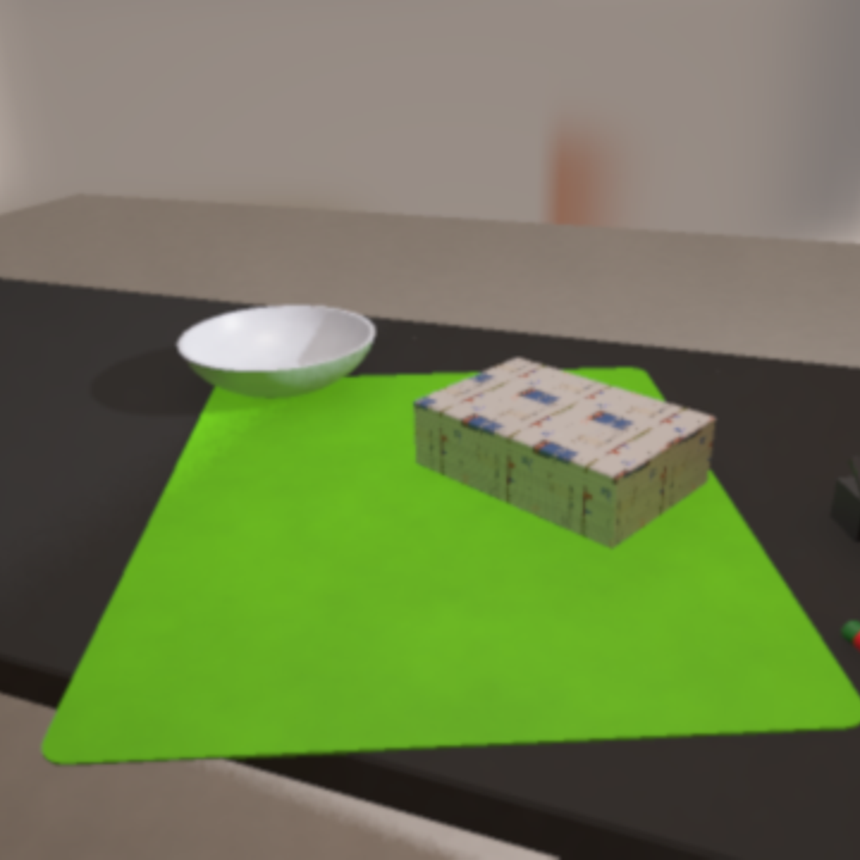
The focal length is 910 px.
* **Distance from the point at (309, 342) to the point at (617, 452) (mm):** 373
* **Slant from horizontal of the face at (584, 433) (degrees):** 0
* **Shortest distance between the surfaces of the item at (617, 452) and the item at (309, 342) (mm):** 113
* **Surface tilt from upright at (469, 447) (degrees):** 0
